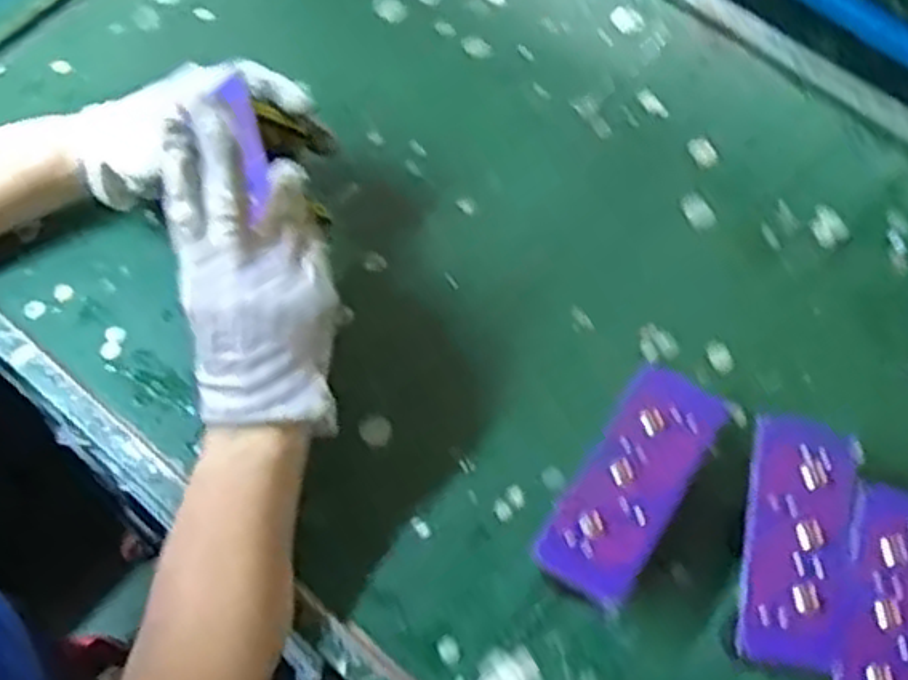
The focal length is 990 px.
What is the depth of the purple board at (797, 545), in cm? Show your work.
Endpoints: (813, 421), (777, 668)
Real span ≈ 13.5 cm
Apparent span = √((813 - 777)² + (668 - 421)²) = 250 px
Distance = focal length × real span / apparent span = 990 × 13.5 / 250 = 53.5 cm
